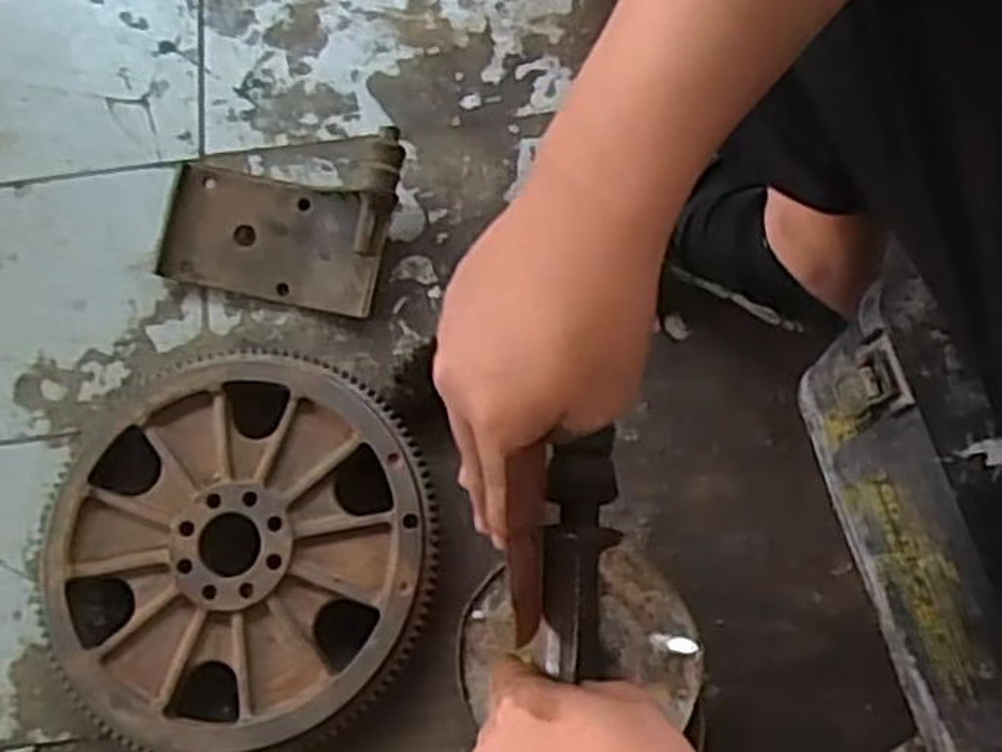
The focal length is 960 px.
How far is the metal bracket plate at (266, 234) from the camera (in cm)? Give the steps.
Edge pixels: (164, 223), (389, 221)
True size ~ 20.0 cm
Size in the image = sqrt((389 - 164)**2 + (223 - 221)**2) = 225 px
Distance from the camera = focal length * true size / size in the image = 960 * 20.0 / 225 = 85.3 cm
